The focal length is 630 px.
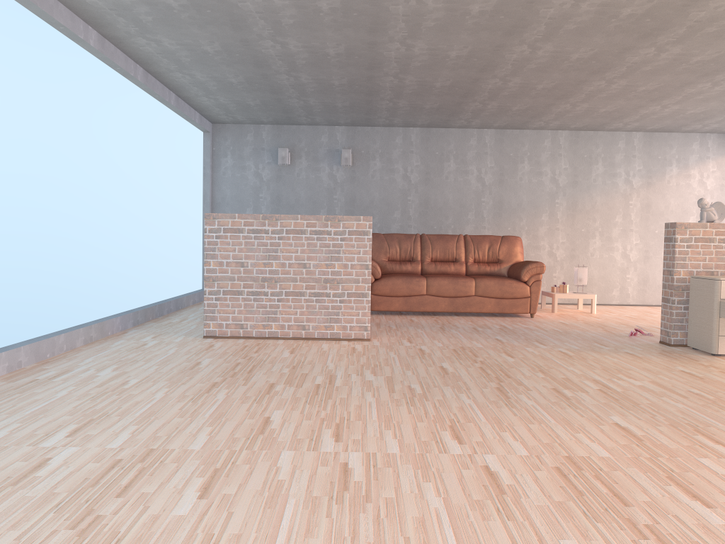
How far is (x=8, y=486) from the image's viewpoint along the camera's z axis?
2092mm

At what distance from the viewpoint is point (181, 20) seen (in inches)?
185

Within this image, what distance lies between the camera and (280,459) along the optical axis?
2406 mm

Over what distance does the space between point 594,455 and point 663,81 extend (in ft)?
16.1

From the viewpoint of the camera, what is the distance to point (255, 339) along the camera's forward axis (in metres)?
5.30

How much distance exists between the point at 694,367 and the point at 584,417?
185 cm

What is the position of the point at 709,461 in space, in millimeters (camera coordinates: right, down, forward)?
(1368, 746, 2474)

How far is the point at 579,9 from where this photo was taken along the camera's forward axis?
434cm

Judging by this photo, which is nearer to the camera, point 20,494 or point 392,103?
point 20,494

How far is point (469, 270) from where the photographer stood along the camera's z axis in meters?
7.81

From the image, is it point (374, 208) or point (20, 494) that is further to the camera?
point (374, 208)

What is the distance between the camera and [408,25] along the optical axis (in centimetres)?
472

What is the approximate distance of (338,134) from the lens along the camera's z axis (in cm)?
887

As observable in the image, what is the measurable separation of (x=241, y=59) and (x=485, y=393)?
3833 millimetres

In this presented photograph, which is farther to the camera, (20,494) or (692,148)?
(692,148)

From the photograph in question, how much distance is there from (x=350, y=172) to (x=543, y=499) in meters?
7.19

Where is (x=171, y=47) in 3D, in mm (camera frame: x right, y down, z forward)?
(-1629, -1919, 5360)

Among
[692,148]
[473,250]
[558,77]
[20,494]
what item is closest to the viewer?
[20,494]

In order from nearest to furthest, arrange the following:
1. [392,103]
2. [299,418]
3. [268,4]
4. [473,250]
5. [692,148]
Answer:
1. [299,418]
2. [268,4]
3. [392,103]
4. [473,250]
5. [692,148]

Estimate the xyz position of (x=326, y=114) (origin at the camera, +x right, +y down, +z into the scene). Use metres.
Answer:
(-0.46, -2.02, 8.07)

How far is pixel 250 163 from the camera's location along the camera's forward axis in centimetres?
889

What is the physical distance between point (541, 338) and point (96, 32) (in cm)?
454

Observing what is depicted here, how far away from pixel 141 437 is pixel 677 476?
211 centimetres
